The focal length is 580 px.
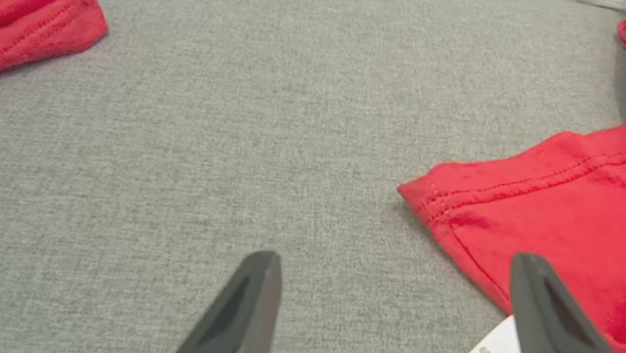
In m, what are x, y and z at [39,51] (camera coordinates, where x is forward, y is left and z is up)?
(0.252, 0.110, 0.050)

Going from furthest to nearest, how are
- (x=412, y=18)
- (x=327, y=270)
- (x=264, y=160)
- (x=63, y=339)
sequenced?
1. (x=412, y=18)
2. (x=264, y=160)
3. (x=327, y=270)
4. (x=63, y=339)

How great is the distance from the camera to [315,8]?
0.33 metres

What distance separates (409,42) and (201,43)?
104mm

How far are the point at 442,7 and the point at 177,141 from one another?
0.20 m

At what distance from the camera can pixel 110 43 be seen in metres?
0.27

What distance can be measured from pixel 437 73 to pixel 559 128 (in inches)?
2.53

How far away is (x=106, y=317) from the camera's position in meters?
0.16

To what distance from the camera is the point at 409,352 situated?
0.16 meters

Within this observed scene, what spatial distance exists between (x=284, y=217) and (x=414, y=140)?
0.228 ft

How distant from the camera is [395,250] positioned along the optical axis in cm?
18.8

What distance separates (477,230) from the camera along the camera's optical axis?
0.19 metres

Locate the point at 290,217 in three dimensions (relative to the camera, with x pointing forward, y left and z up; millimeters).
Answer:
(197, 7, -14)

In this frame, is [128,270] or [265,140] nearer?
[128,270]

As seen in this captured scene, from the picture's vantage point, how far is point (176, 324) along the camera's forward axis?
0.537ft

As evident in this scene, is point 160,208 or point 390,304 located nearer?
point 390,304

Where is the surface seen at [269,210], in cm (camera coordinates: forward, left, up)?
(19.9, 1.5, -1.2)

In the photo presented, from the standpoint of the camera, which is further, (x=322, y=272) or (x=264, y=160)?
(x=264, y=160)

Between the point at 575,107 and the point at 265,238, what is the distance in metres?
0.17

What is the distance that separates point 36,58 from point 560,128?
0.22m

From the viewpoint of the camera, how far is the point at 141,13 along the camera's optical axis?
301 mm

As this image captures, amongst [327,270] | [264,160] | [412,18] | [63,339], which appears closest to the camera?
[63,339]

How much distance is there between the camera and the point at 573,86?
0.28 m
